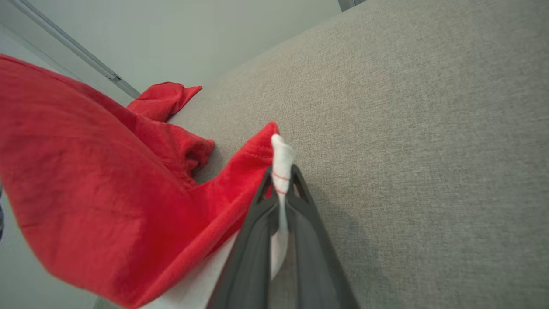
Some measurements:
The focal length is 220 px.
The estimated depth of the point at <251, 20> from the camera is 61.2 centimetres.
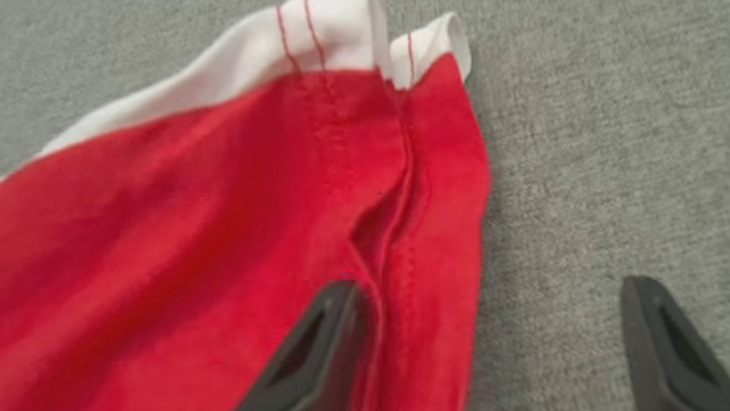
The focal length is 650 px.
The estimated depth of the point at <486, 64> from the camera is 14.5 centimetres.
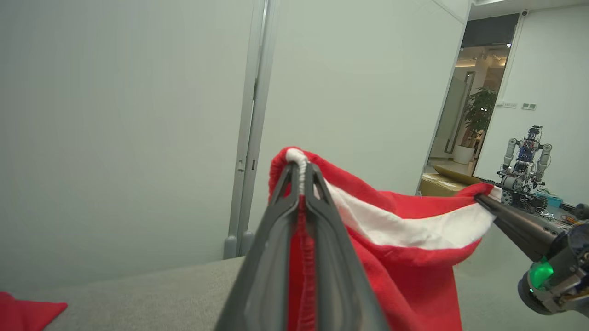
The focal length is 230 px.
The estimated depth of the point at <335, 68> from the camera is 71.5 centimetres.
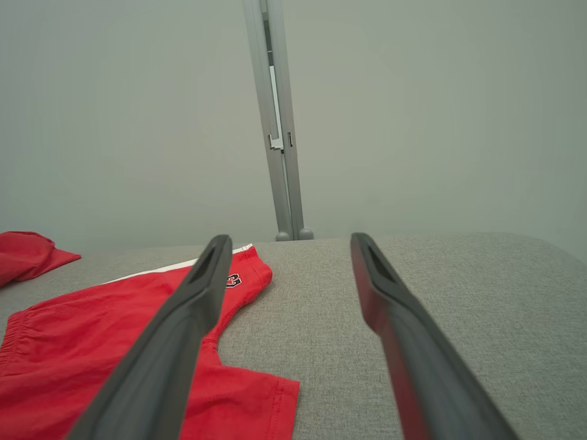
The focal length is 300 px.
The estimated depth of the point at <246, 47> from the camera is 59.3 centimetres.
